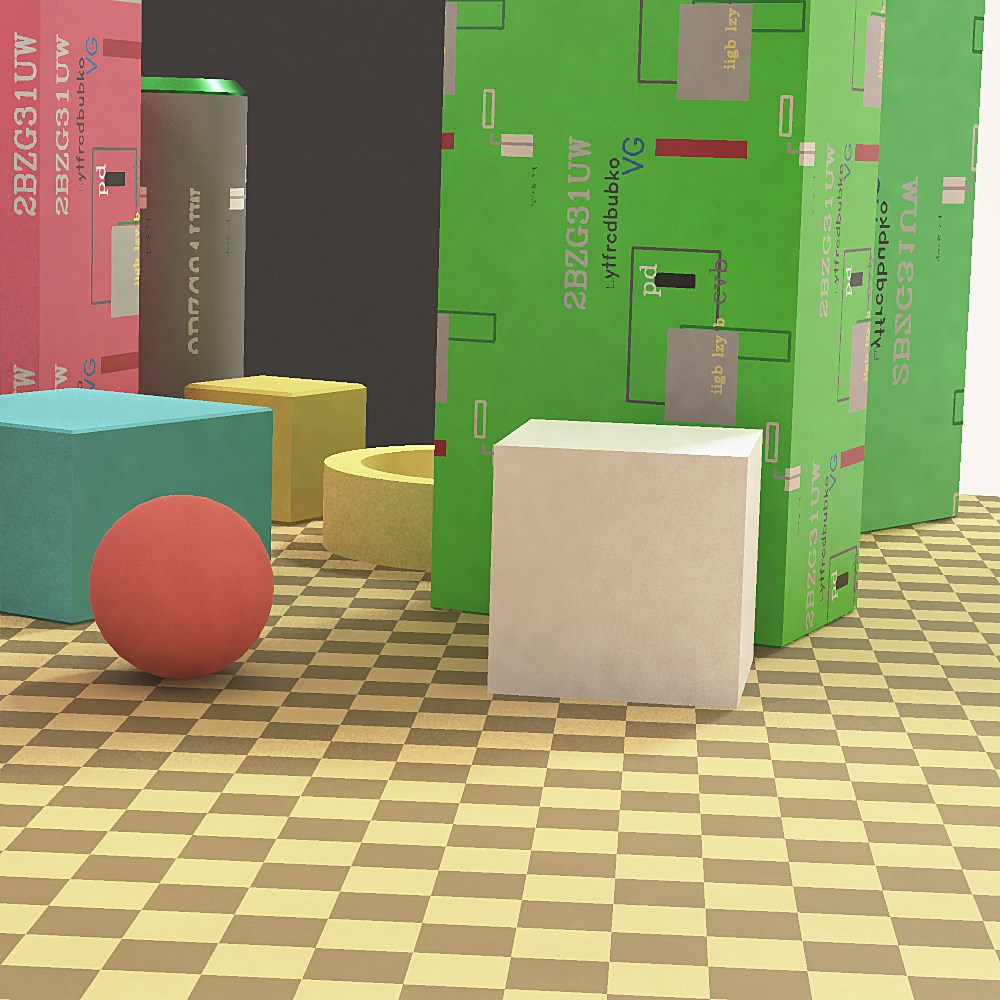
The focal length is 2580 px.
What depth would a depth sensor at the camera report for the block @ (x=624, y=562) in centimeters? Tell me briefly.

Roughly 54.6 cm from the viewpoint.

What depth would a depth sensor at the camera report for the box @ (x=107, y=473) in centimeters? Tell me briefly.

Roughly 62.1 cm from the viewpoint.

What depth would a depth sensor at the camera report for the ball @ (x=181, y=586) in centimeters? Tell me briefly.

Roughly 54.0 cm from the viewpoint.

What depth would a depth sensor at the camera report for the point at (x=488, y=458) in centimeters? Tell me briefly.

Roughly 63.8 cm from the viewpoint.

What depth would a depth sensor at the camera report for the point at (x=565, y=790) in centimeters? Tell me briefly.

Roughly 47.4 cm from the viewpoint.

What depth would a depth sensor at the camera report for the point at (x=158, y=865) in centimeters? Tell me briefly.

Roughly 41.9 cm from the viewpoint.

The block @ (x=624, y=562) to the ball @ (x=181, y=586), how far in centimeters? Tell me briefly.

9.3 cm

